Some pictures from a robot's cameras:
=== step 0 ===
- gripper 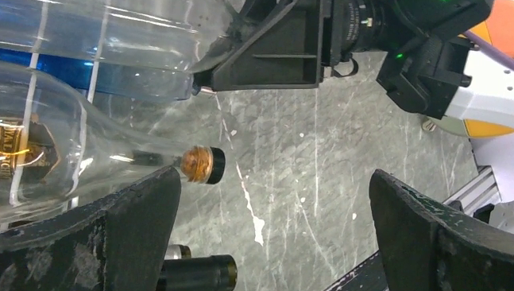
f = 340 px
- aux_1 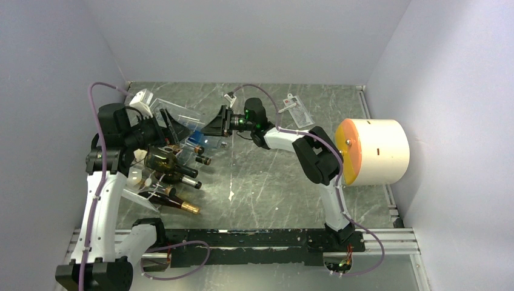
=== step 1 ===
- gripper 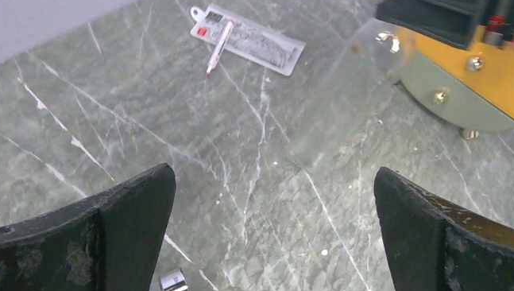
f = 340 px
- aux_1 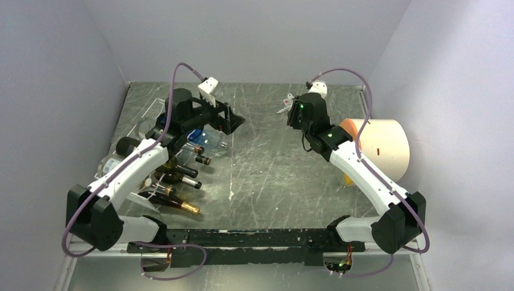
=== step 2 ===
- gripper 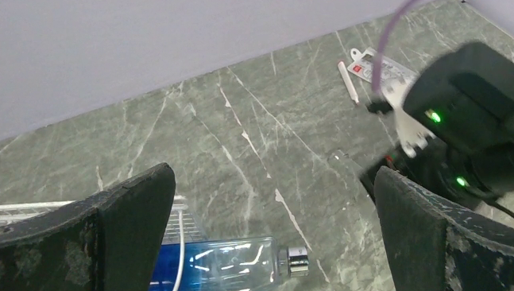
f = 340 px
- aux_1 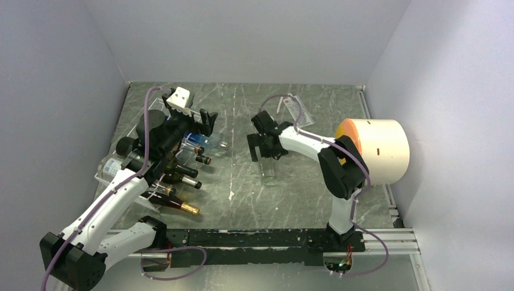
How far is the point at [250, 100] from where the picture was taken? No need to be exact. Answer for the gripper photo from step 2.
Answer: 59cm, roughly.
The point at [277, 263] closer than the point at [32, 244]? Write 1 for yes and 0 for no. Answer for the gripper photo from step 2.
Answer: 0
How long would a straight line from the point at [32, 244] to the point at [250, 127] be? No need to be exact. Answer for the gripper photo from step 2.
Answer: The distance is about 49cm.
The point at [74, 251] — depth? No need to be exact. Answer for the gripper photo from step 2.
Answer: About 8cm.
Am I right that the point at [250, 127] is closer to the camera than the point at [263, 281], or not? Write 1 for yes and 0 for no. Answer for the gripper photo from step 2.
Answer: 0
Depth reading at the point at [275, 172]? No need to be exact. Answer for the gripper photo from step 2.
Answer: Approximately 51cm.
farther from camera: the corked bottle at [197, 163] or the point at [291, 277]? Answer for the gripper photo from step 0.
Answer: The point at [291, 277] is deeper.
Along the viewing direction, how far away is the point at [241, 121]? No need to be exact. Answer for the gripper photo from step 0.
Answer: Estimated at 46cm.
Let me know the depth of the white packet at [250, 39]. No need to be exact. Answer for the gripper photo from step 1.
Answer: I'd say 56cm.
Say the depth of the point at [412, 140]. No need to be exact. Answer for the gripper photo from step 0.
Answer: Looks like 65cm.
